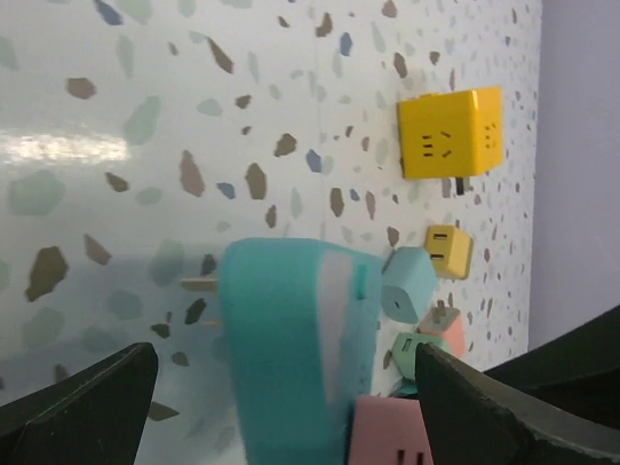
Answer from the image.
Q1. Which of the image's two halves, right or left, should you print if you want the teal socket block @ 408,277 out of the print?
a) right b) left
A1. b

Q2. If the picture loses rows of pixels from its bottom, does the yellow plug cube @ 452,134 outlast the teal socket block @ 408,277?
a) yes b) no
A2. a

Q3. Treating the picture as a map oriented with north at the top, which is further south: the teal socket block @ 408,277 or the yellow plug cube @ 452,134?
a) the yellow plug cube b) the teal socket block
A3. b

